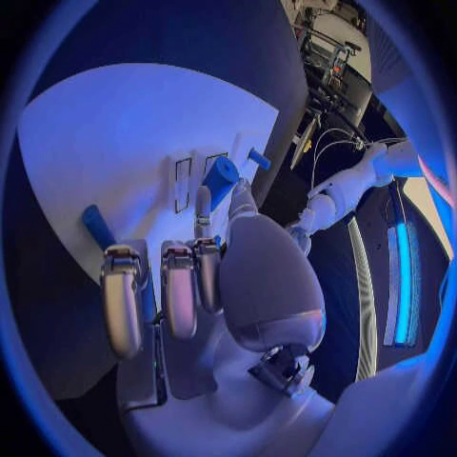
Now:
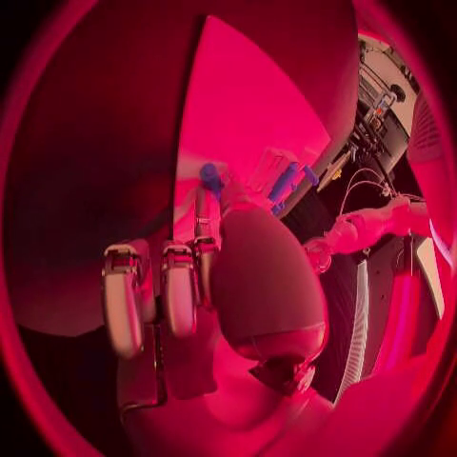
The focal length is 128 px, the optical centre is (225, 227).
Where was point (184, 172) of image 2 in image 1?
[72, 241]
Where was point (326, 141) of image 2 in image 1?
[272, 114]
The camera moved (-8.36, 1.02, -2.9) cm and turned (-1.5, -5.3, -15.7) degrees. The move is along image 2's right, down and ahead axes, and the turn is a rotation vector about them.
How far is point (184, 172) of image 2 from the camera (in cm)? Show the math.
In image 1: (72, 241)
Lens distortion: too large to triangulate
Depth ≈ 9.9 cm
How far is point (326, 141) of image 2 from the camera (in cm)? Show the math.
In image 1: (272, 114)
Lens distortion: too large to triangulate
Depth ≈ 24.4 cm
